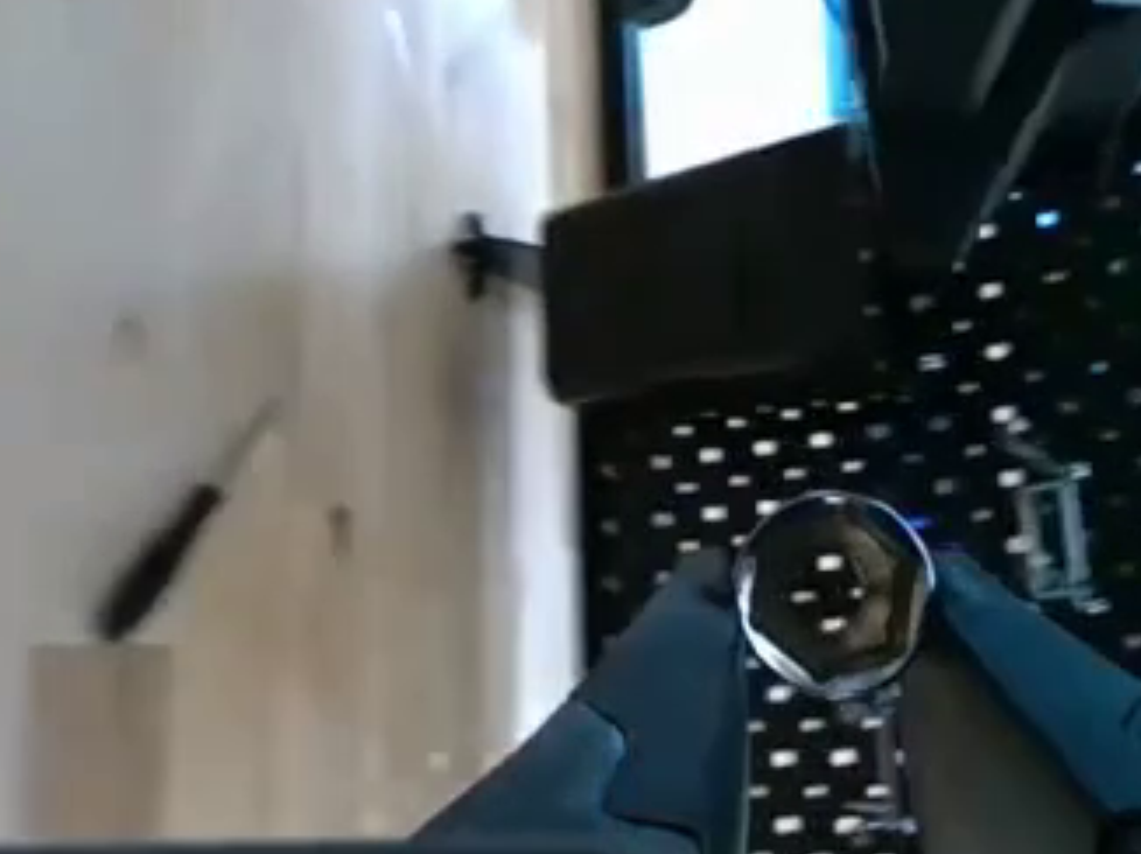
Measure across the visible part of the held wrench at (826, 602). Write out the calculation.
True span ≈ 1.7 cm
Edge pixels: (805, 690), (854, 493)
Span in the image = √((854 − 805)² + (690 − 493)²) = 203 px
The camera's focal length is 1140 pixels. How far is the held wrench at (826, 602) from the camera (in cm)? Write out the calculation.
Distance = focal length × true span / span in the image = 1140 × 1.7 / 203 = 9.5 cm
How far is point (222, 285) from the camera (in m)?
0.357
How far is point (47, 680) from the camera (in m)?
0.286
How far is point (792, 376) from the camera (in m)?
0.411
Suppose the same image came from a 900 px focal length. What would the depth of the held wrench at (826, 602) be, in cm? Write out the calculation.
Distance = focal length × true span / span in the image = 900 × 1.7 / 203 = 7.5 cm
